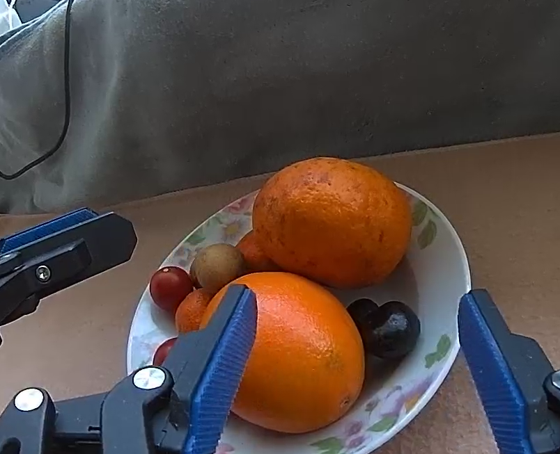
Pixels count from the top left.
Compute the depth of the spot at 244,149 in camera coordinates. (in cm) Answer in a sentence.
=> Its depth is about 29.2 centimetres.
How far is the spot at 343,421 away from the plate seen at 449,263? (in cm) Tell me briefly.
=> Best guess: 8.4 centimetres.
Work out how far the plate seen at 449,263 is from the camera's viewpoint. (in cm) Tell me briefly.
=> About 18.1 centimetres from the camera.
